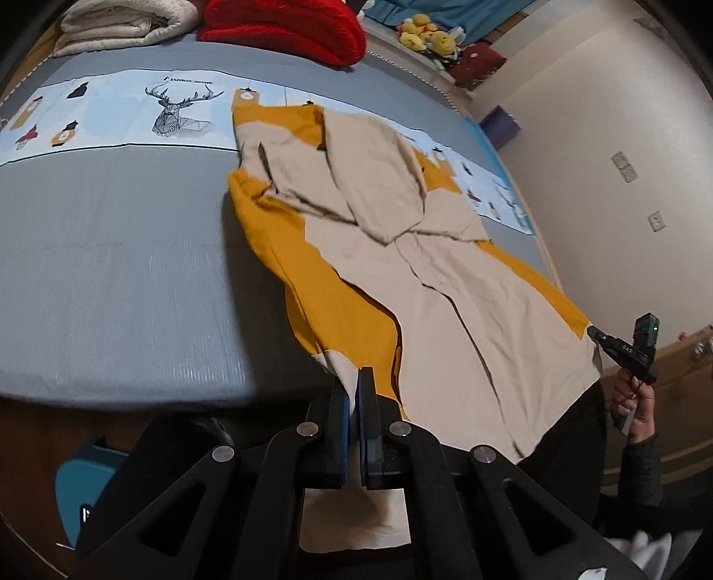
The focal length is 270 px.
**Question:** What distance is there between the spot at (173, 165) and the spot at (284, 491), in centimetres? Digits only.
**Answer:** 44

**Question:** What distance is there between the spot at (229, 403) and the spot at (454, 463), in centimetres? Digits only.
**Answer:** 27

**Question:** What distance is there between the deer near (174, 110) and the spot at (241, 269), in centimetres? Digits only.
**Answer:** 37

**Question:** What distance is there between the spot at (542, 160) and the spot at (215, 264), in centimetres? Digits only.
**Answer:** 172

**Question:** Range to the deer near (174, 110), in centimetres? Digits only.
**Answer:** 33

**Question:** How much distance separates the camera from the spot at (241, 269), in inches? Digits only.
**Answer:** 13

